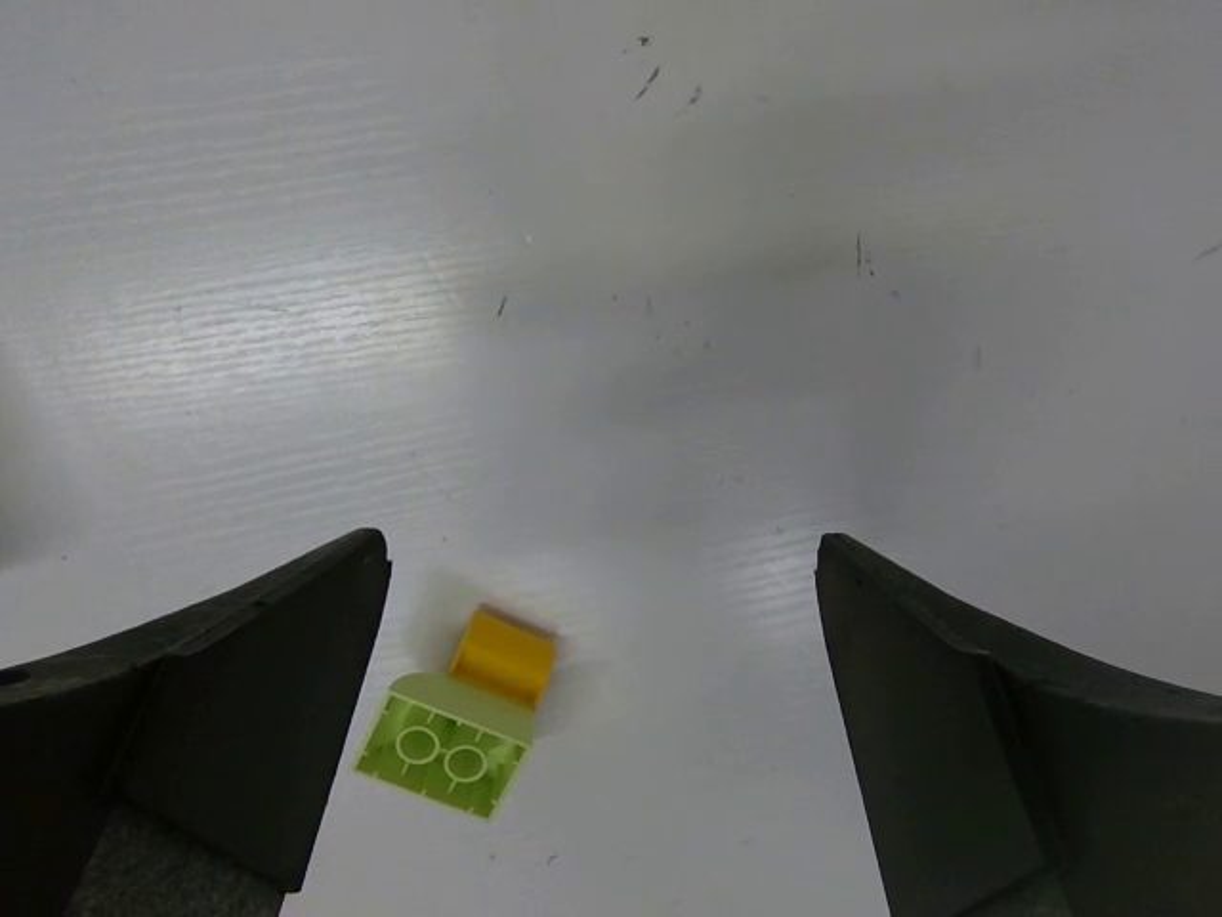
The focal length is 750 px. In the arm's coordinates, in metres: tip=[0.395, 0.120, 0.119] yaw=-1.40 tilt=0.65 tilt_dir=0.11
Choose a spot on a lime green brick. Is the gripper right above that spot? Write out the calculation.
Lime green brick: pixel (451, 744)
Spot straight below the gripper: (597, 441)
Offset right in the image ≈ -0.047 m
Offset up in the image ≈ -0.087 m
Image right, in the arm's axes = (cos(yaw), sin(yaw)) = (cos(-1.40), sin(-1.40)) = (0.170, -0.985)
Image up, in the arm's axes = (-sin(yaw), cos(yaw)) = (0.985, 0.170)
Move = offset right × image right + offset up × image up = -0.047 × (0.170, -0.985) + (-0.087) × (0.985, 0.170) = (-0.094, 0.032) m
Goal = tip + move = (0.395, 0.120) + (-0.094, 0.032) = (0.301, 0.152) m
Length of the move = √((-0.094)² + 0.032²) = 0.099 m
Lined up (within 0.02 m)? 0.099 ≥ 0.02, so no
